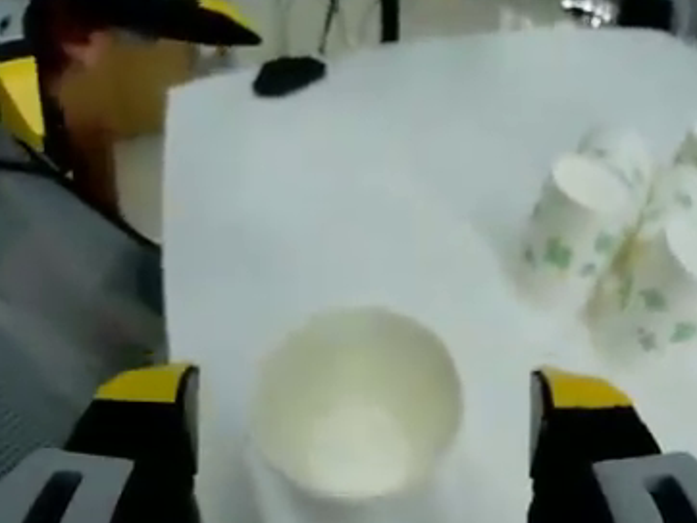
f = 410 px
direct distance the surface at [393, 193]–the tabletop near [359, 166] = 4.7 cm
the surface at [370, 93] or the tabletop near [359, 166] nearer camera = the tabletop near [359, 166]
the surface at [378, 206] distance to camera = 31.2 cm
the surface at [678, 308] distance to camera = 15.7 cm
